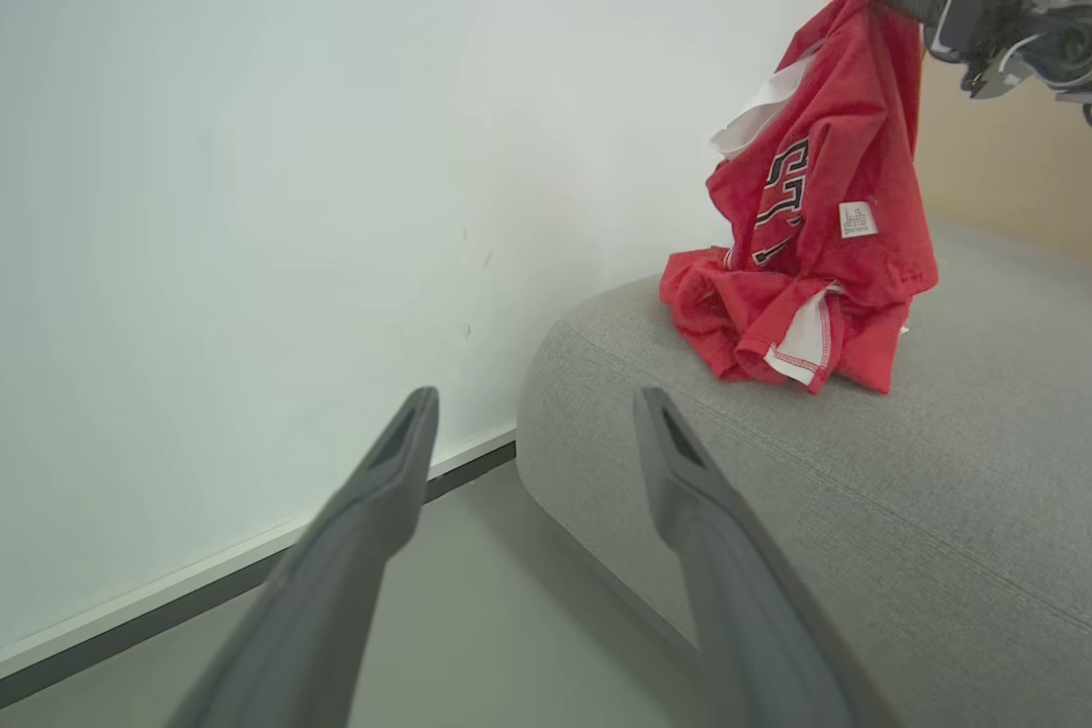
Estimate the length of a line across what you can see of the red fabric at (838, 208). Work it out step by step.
Actual span ≈ 16.5 cm
Endpoints: (729, 160), (931, 249)
Span in the image = √((931 − 729)² + (249 − 160)²) = 221 px
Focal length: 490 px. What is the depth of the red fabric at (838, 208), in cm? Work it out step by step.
Depth = focal length × actual span ÷ span in the image = 490 × 16.5 ÷ 221 = 36.6 cm
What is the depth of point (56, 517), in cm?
38.5
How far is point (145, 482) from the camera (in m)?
0.422
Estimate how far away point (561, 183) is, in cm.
59.4
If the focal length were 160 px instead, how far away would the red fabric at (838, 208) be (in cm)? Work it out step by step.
Depth = focal length × actual span ÷ span in the image = 160 × 16.5 ÷ 221 = 11.9 cm
